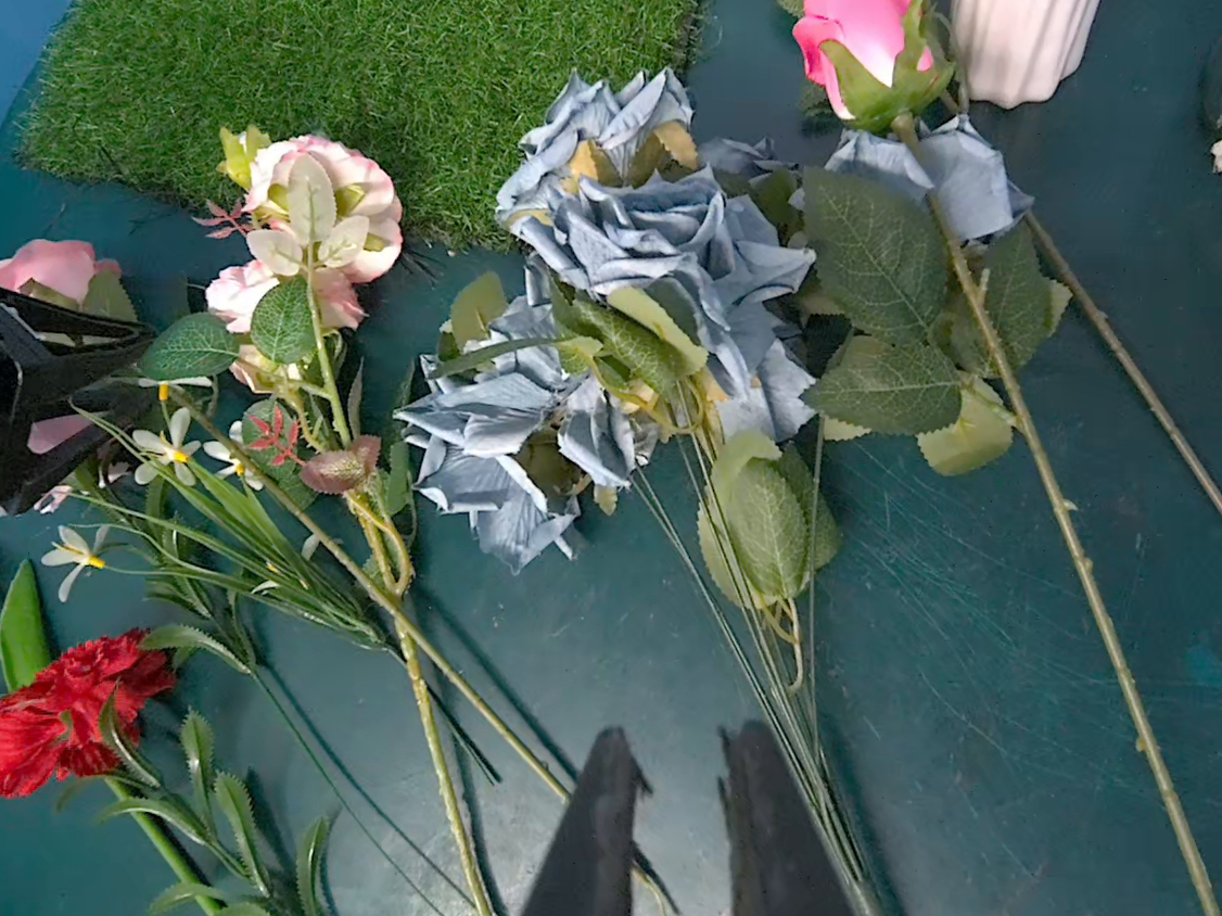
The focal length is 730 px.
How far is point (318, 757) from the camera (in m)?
0.34
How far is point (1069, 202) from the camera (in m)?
0.33
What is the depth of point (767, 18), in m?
0.39
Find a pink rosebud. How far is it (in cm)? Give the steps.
Location: (857, 2)
Edges: (799, 21), (898, 56)
Apparent size = √((898 − 799)² + (56 − 21)²) = 105 px
Real size ≈ 4.2 cm
Distance from the camera = focal length × real size / apparent size = 730 × 4.2 / 105 = 29.2 cm
